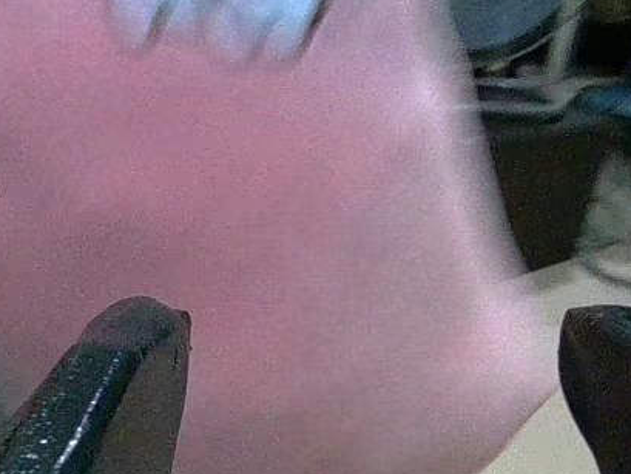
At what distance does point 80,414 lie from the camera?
0.212 feet

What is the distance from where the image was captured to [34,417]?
0.210 ft

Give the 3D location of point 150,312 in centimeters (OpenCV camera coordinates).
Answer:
(-2.4, 1.1, 9.2)

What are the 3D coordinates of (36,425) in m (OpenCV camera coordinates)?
(-0.028, 0.019, 0.063)

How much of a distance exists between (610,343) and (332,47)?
0.490 ft

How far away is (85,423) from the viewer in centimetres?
6.4

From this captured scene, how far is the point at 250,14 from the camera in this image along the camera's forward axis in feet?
0.647

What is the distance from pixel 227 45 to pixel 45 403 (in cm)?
15.4

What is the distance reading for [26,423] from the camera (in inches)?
2.50

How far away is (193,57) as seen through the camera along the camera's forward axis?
0.652 feet

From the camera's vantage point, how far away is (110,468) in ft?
0.217

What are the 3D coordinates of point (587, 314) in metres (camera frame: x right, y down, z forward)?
(0.042, 0.012, 0.096)

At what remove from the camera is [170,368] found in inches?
3.53

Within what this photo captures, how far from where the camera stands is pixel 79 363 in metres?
0.072
